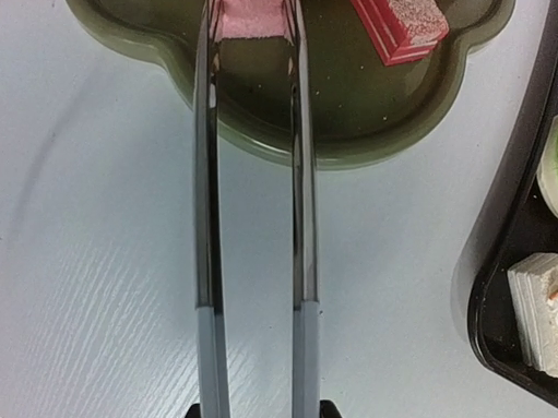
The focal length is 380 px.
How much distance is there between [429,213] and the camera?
18.8 centimetres

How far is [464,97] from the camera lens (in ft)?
0.635

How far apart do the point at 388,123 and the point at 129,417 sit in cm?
20.4

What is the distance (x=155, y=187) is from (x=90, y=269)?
5.4 cm

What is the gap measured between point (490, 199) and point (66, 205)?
230mm

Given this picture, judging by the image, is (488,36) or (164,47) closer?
(164,47)

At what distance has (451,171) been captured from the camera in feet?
0.623

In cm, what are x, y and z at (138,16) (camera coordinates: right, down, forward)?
(-7.3, -10.2, 17.1)

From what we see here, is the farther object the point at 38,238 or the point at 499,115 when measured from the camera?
the point at 499,115

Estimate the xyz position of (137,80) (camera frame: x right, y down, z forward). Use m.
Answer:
(-0.072, -0.067, 0.176)

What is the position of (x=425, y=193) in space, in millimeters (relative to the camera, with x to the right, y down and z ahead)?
(77, -9, 188)

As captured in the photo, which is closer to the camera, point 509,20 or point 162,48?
point 162,48

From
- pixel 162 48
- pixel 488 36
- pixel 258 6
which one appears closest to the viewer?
pixel 258 6

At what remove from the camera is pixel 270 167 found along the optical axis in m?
0.181

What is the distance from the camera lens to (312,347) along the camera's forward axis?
3.09 inches

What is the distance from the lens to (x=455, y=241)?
0.618 feet

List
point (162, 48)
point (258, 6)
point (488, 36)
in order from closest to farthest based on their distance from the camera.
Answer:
point (258, 6)
point (162, 48)
point (488, 36)

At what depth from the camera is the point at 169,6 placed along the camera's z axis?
17.5cm

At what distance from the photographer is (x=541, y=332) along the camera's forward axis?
16.5cm

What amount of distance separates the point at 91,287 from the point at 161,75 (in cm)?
11.3

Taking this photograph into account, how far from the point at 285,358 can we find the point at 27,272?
14.4 cm

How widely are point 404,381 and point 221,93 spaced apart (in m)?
0.178

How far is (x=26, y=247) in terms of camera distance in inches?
6.58
